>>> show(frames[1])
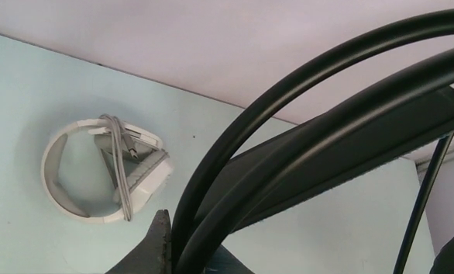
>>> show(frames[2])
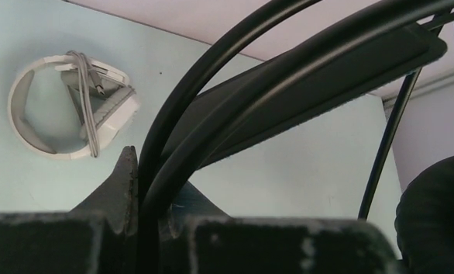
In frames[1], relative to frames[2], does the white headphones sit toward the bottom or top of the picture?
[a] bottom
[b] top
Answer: [a] bottom
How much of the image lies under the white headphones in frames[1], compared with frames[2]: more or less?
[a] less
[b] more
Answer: [a] less
